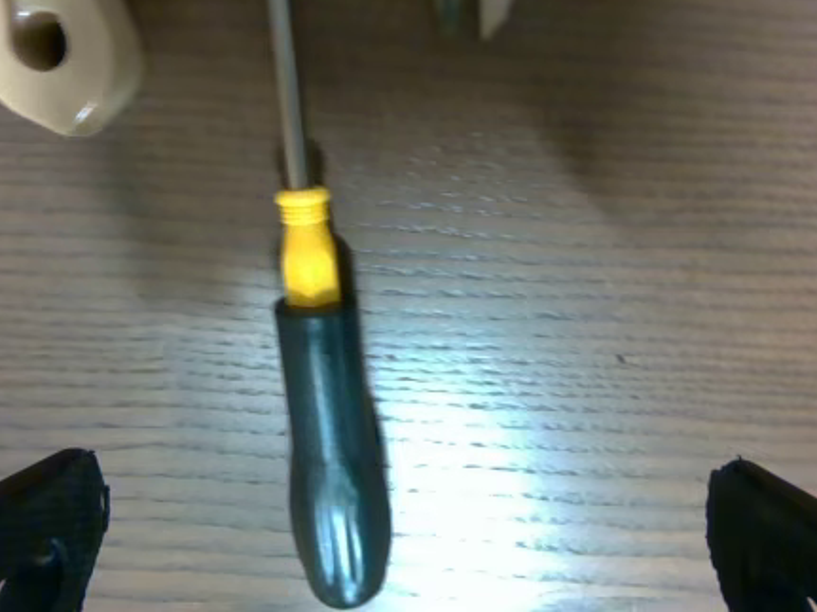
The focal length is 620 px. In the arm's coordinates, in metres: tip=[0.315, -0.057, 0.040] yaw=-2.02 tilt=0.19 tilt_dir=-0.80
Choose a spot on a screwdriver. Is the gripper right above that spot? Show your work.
Screwdriver: pixel (340, 491)
Going straight down, the gripper lands at: (391, 352)
Gap right in the image: about -0.012 m
Gap up in the image: about -0.026 m
Image right, in the arm's axes = (cos(yaw), sin(yaw)) = (cos(-2.02), sin(-2.02)) = (-0.434, -0.901)
Image up, in the arm's axes = (-sin(yaw), cos(yaw)) = (0.901, -0.434)
Move = gap right * image right + gap up * image up = -0.012 * (-0.434, -0.901) + (-0.026) * (0.901, -0.434) = (-0.018, 0.022) m
New position = tip + move = (0.315, -0.057) + (-0.018, 0.022) = (0.297, -0.035) m
Length of the move = sqrt((-0.018)^2 + 0.022^2) = 0.028 m
Lined up (within 0.02 m)? 0.028 >= 0.02, so no
